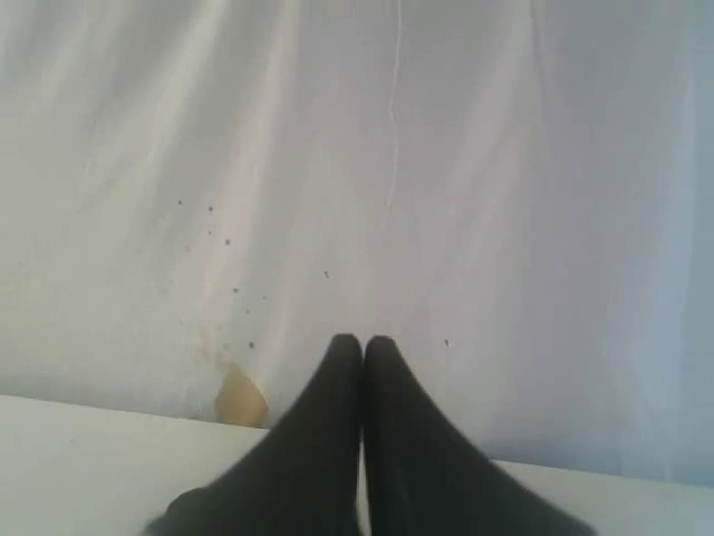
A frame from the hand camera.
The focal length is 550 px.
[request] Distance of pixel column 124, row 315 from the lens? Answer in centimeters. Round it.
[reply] Roughly 101 centimetres
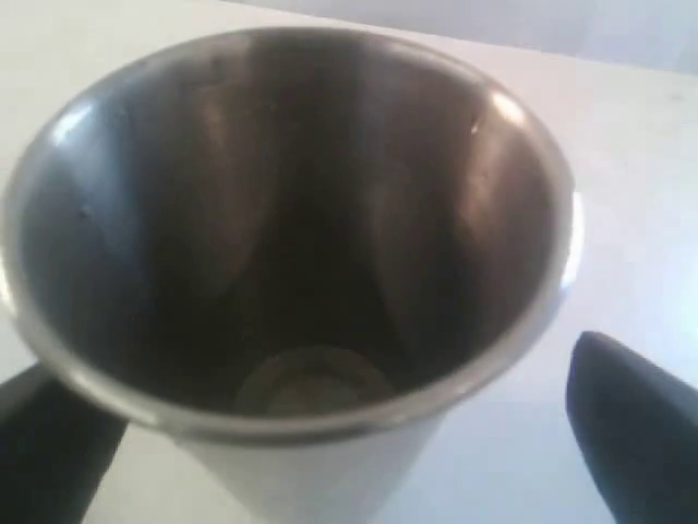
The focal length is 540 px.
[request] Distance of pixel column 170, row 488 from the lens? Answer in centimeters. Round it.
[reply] Roughly 16 centimetres
